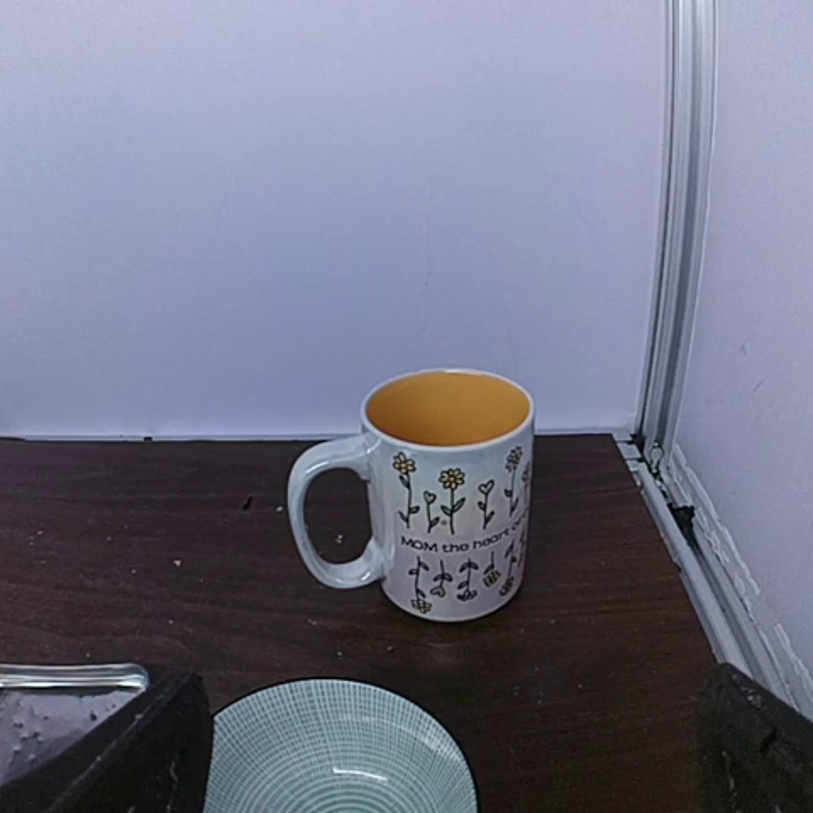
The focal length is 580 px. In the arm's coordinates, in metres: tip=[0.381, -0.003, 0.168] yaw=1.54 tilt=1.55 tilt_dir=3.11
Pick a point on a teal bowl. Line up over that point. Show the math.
Teal bowl: at (326, 746)
Going straight down, the gripper lands: below the image
Offset right in the image ~ -0.054 m
Offset up in the image ~ 0.065 m
Image right, in the arm's axes = (cos(yaw), sin(yaw)) = (cos(1.54), sin(1.54)) = (0.031, 1.000)
Image up, in the arm's axes = (-sin(yaw), cos(yaw)) = (-1.000, 0.031)
Move = offset right * image right + offset up * image up = -0.054 * (0.031, 1.000) + 0.065 * (-1.000, 0.031) = (-0.067, -0.052) m
New position = tip + move = (0.381, -0.003) + (-0.067, -0.052) = (0.314, -0.055) m
Distance to move = sqrt((-0.067)**2 + (-0.052)**2) = 0.085 m
Lined up already (within 0.02 m)? 0.085 >= 0.02, so no
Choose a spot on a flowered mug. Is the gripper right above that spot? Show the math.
Flowered mug: at (439, 453)
Going straight down, the gripper lands: below the image
Offset right in the image ~ -0.005 m
Offset up in the image ~ 0.156 m
Image right, in the arm's axes = (cos(yaw), sin(yaw)) = (cos(1.54), sin(1.54)) = (0.031, 1.000)
Image up, in the arm's axes = (-sin(yaw), cos(yaw)) = (-1.000, 0.031)
Move = offset right * image right + offset up * image up = -0.005 * (0.031, 1.000) + 0.156 * (-1.000, 0.031) = (-0.156, 0.000) m
New position = tip + move = (0.381, -0.003) + (-0.156, 0.000) = (0.225, -0.003) m
Distance to move = sqrt((-0.156)**2 + 0.000**2) = 0.156 m
Lined up (within 0.02 m)? 0.156 >= 0.02, so no
